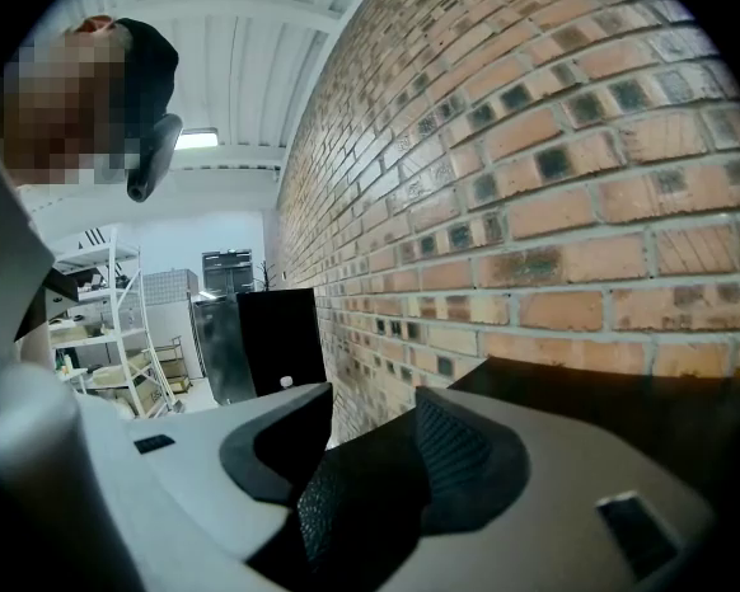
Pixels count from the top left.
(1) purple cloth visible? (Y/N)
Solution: N
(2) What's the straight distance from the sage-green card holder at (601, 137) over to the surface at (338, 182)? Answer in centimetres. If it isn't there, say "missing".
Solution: missing
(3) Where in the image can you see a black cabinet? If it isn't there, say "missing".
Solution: (279, 333)
